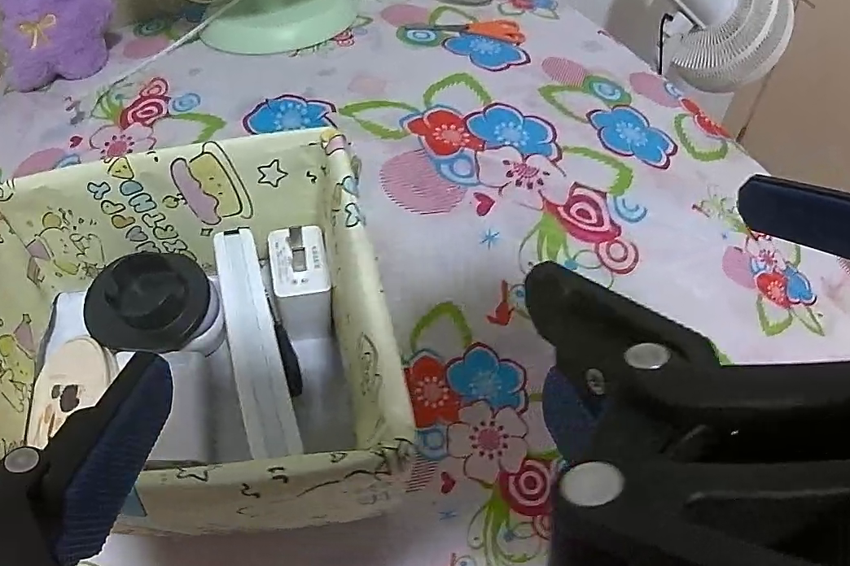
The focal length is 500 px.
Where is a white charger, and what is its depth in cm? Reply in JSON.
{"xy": [300, 282], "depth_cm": 22.2}
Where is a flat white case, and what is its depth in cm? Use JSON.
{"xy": [260, 350], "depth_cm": 20.1}
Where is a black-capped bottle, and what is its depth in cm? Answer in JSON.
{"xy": [150, 306], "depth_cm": 21.6}
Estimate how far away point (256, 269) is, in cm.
22.9
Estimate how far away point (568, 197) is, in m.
0.325
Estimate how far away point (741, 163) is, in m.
0.352
